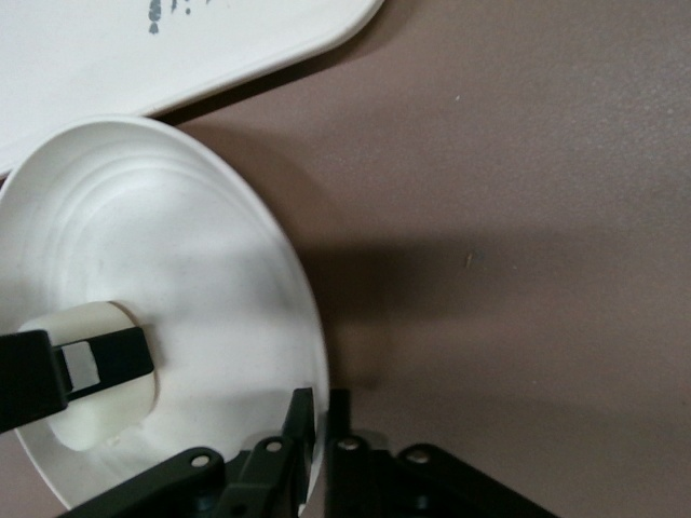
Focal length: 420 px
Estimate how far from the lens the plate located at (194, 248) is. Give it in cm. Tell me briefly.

I'd estimate 18.3 cm.

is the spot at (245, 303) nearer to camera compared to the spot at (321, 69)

nope

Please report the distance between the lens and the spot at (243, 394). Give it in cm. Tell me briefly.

18.5 cm, roughly.

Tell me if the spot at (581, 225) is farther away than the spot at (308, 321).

nope

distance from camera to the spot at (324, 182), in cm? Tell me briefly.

The spot at (324, 182) sits about 15.9 cm away.

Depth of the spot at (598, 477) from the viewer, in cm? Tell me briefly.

Estimated at 13.5 cm.

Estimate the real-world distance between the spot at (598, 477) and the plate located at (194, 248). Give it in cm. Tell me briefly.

They're about 17.4 cm apart.

